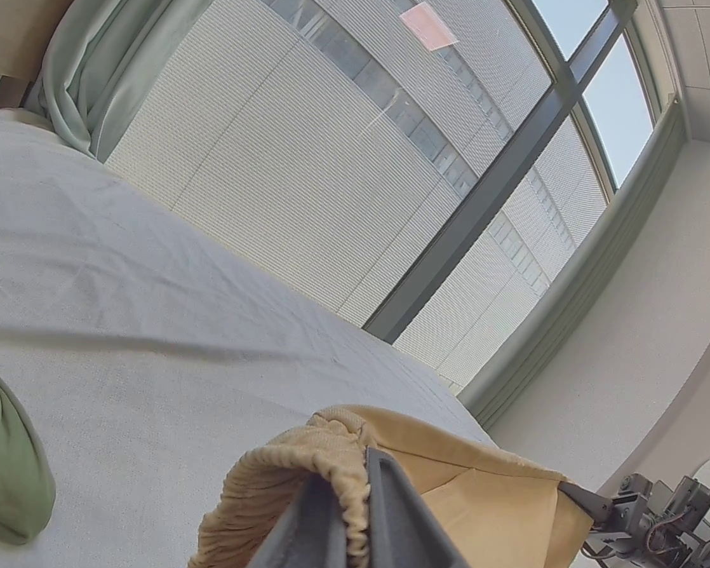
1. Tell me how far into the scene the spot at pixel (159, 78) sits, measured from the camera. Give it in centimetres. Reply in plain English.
Approximately 82.9 cm.
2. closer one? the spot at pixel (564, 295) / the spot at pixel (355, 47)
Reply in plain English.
Looks like the spot at pixel (355, 47).
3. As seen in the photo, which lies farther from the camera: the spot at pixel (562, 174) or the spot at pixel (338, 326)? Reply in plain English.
The spot at pixel (562, 174) is the farther one.
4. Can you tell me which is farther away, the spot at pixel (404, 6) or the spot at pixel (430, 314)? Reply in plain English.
The spot at pixel (430, 314), by depth.
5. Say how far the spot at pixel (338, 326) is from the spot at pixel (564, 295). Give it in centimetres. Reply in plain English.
Looks like 135.4 cm.
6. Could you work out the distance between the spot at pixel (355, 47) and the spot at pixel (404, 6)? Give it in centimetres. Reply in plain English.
Roughly 28.0 cm in a straight line.
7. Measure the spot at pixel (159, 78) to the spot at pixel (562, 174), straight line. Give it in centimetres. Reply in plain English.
187.1 cm or so.
